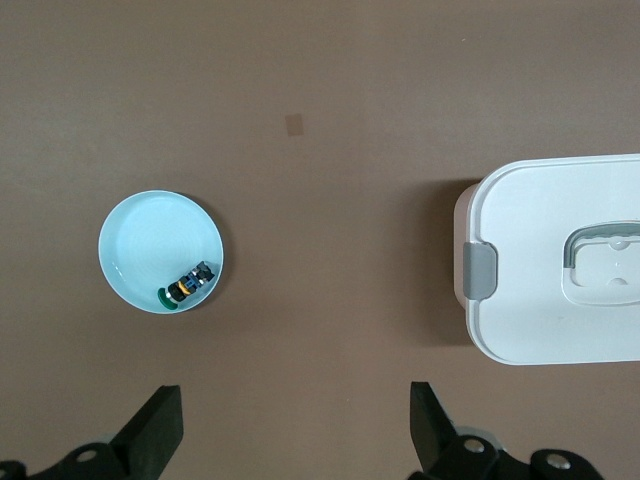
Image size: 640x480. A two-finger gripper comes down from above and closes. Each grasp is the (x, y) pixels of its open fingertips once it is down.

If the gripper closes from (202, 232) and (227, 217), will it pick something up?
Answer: Yes

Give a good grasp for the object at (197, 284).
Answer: [[173, 273], [191, 313]]

